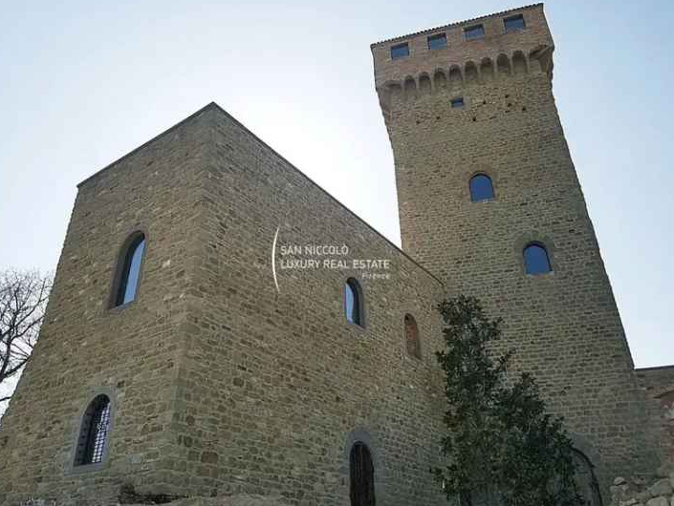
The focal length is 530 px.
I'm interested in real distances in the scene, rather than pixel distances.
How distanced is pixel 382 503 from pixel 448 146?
1161 centimetres

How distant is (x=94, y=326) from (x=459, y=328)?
319 inches

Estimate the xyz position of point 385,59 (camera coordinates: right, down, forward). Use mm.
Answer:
(1805, -7181, 19714)

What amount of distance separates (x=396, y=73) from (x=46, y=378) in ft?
49.8

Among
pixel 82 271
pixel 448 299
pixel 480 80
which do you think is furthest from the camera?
pixel 480 80

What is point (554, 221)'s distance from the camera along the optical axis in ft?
50.0

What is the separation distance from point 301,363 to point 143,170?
4741 mm

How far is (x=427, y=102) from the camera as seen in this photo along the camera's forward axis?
18.6 meters

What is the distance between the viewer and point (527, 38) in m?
18.4

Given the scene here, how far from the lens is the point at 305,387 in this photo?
353 inches

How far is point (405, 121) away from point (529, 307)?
25.9 feet

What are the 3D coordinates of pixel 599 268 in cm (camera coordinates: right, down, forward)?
(699, 42, 1416)

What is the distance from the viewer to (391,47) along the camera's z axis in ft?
65.8

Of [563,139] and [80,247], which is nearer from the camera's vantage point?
[80,247]

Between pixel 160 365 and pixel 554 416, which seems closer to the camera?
pixel 160 365

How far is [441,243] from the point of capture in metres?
15.8

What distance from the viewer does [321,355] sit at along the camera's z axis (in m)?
9.66

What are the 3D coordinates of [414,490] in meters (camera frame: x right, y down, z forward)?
(1.55, 4.77, 10.59)

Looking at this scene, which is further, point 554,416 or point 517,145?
point 517,145

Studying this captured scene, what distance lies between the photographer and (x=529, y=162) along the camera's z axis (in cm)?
1639

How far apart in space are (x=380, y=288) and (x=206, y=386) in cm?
602

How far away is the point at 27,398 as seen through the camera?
8753mm

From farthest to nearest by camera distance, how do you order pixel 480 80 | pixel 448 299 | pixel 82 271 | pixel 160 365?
pixel 480 80, pixel 448 299, pixel 82 271, pixel 160 365
